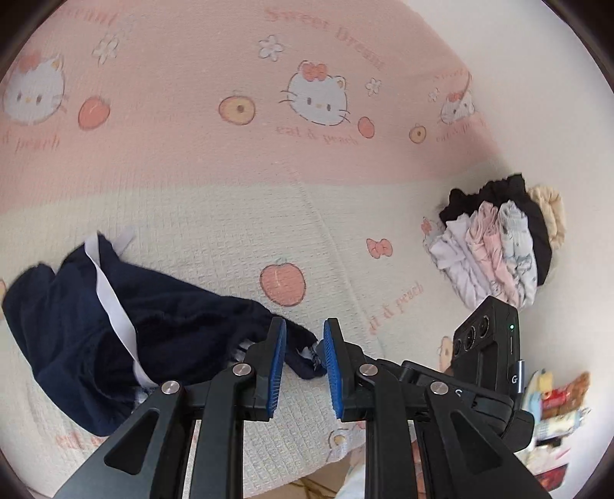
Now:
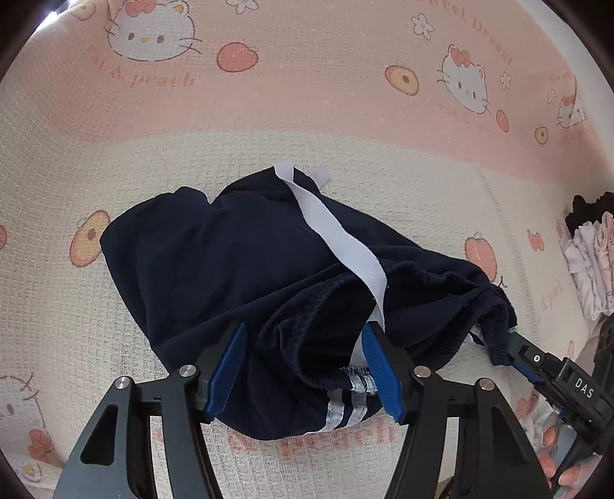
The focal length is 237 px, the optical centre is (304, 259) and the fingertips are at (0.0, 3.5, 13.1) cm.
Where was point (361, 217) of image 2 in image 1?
[144, 272]
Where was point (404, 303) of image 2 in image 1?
[167, 340]
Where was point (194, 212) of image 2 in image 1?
[42, 284]
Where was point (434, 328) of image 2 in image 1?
[193, 358]
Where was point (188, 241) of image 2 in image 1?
[42, 306]
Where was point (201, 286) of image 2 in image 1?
[49, 334]
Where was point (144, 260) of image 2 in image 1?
[23, 320]
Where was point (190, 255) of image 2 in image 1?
[42, 314]
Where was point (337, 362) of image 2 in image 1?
[128, 383]
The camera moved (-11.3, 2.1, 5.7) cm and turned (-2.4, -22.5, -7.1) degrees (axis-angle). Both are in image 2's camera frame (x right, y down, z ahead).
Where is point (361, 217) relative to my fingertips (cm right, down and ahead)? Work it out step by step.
Same point in image 1: (144, 272)
Lens distortion: too large to triangulate
Estimated depth: about 16.1 cm
Right of the camera: about 4.0 cm
Down from the camera: about -3.0 cm
From the fingertips = (right, down, depth) - fingertips = (4.0, -3.0, 16.1) - (0.0, 3.5, 13.1) = (4.0, -6.5, 3.0) cm
Between the fingers? no
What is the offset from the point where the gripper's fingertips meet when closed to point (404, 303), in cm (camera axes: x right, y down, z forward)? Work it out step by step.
Same point in image 1: (167, 340)
Lens distortion: too large to triangulate
Estimated depth: about 13.0 cm
Right of the camera: about 5.9 cm
Down from the camera: about 2.6 cm
From the fingertips = (right, down, depth) - fingertips = (5.9, 2.6, 13.0) - (0.0, 3.5, 13.1) = (5.9, -0.9, -0.1) cm
Between the fingers? no
